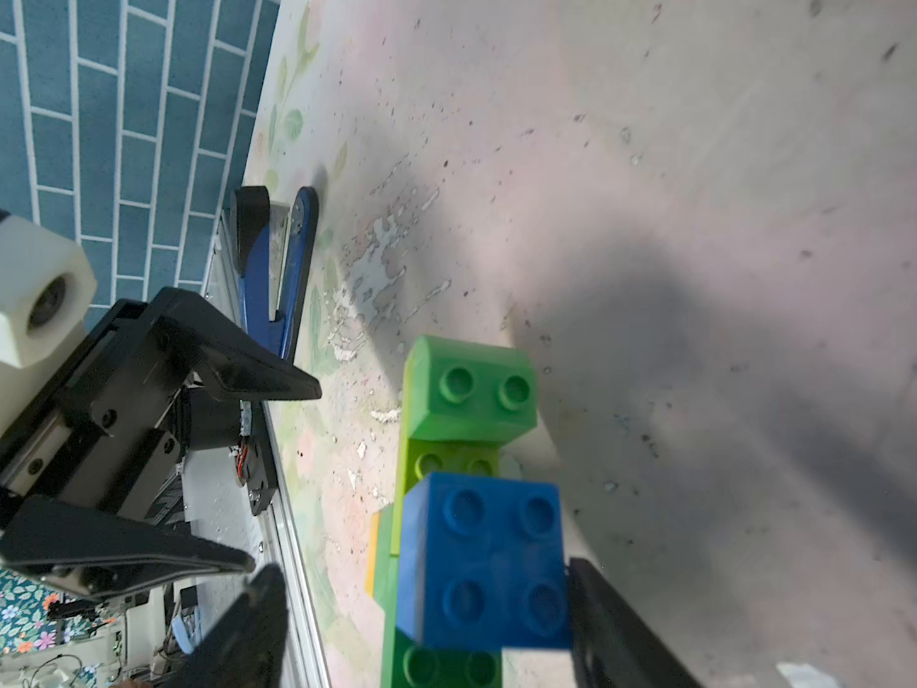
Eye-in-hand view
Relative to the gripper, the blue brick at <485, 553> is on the right.
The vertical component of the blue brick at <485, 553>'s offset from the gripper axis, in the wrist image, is 14 millimetres up.
